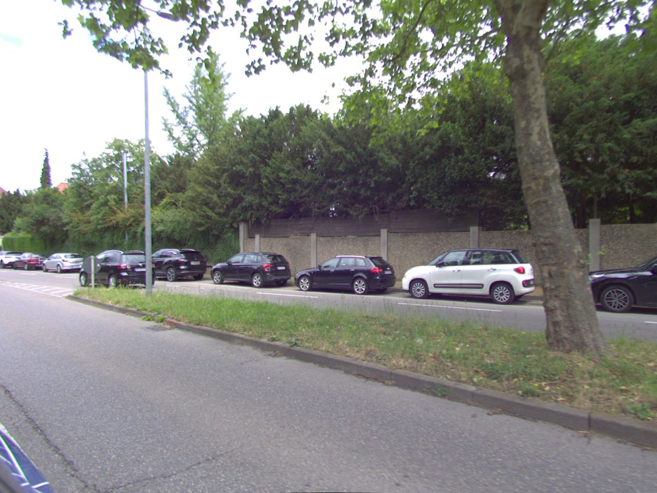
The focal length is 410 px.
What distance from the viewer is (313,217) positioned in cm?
2135

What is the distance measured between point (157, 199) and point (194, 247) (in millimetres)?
4758

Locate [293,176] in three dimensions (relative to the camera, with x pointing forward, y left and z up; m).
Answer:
(20.45, 1.74, 3.41)

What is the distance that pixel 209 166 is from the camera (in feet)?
75.7

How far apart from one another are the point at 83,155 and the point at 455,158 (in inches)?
1212

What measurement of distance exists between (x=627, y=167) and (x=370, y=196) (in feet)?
33.3

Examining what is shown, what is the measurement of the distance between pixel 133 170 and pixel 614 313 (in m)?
34.1

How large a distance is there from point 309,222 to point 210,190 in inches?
250

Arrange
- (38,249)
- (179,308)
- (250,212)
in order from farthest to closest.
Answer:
(38,249)
(250,212)
(179,308)

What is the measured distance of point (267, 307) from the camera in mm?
9040

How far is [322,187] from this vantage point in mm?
20711

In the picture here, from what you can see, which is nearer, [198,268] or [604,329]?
[604,329]

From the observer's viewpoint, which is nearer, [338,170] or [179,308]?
[179,308]

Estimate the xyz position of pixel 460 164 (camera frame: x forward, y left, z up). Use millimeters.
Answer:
(15348, -4987, 2986)

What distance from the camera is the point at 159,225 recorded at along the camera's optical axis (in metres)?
26.1

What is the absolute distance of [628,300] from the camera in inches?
398

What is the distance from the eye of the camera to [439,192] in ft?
53.7

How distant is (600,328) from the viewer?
25.5ft

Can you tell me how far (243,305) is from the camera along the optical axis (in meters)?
9.25

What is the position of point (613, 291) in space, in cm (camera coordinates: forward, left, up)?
(1035, -724, -111)

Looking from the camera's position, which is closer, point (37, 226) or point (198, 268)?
point (198, 268)

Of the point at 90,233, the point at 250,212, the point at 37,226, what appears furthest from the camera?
the point at 37,226

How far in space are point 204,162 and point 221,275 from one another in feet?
24.0
